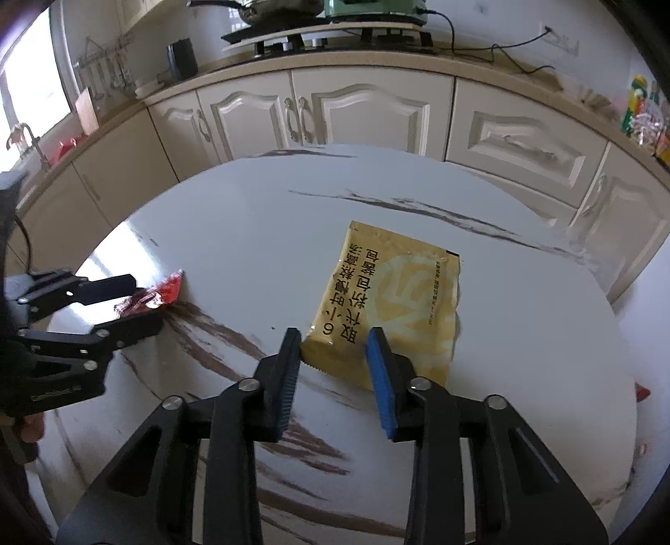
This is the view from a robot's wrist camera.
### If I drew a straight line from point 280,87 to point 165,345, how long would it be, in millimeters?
Somewhere around 692 mm.

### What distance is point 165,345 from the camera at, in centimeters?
Roughly 13.7 cm.

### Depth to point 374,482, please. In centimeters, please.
Roughly 8.6 cm from the viewpoint.

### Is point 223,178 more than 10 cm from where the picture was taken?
Yes

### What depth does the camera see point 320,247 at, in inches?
About 6.9 in from the camera.

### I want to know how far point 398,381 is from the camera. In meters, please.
That's 0.078 m.

